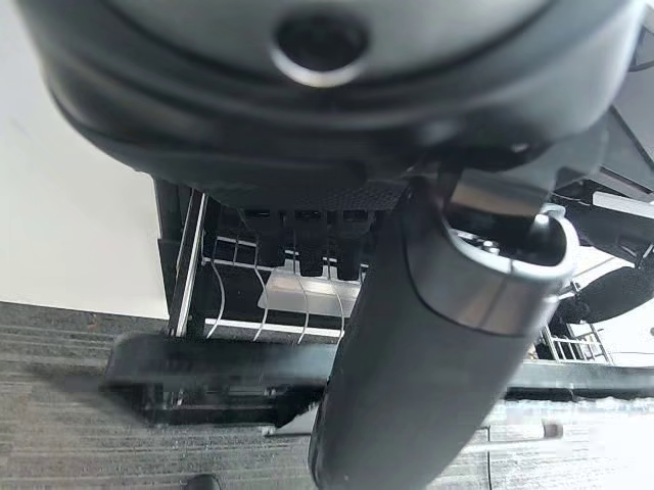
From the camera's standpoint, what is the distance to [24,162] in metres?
0.330

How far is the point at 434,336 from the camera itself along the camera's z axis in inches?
2.82

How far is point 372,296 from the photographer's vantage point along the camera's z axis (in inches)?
3.13

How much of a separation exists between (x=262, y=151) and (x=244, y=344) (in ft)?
0.358

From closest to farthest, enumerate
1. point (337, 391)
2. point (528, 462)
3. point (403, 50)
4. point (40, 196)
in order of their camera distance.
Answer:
point (403, 50) < point (337, 391) < point (40, 196) < point (528, 462)

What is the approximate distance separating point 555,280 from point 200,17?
0.251 feet

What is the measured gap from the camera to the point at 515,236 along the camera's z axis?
2.59 inches

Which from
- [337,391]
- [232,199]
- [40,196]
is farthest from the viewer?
[40,196]

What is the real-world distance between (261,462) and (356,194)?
669 millimetres

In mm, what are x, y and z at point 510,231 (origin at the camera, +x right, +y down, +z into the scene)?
(36, -6, 66)

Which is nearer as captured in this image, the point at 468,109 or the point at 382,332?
the point at 468,109

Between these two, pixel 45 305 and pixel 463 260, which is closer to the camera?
pixel 463 260

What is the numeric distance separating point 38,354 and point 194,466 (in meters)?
0.336

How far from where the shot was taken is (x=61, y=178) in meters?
0.352

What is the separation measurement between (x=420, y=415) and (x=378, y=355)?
20mm

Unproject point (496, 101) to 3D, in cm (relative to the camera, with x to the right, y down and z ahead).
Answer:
(2.7, -2.7, 5.4)

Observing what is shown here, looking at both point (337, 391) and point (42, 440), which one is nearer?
point (337, 391)

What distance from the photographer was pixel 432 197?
6.5cm

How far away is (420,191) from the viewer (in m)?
0.066

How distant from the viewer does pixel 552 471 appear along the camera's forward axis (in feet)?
2.681

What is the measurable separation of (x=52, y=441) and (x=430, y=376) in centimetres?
69.7

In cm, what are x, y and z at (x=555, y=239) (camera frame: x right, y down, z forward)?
(4.5, -0.4, 6.5)

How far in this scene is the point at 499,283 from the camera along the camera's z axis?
6.3 cm
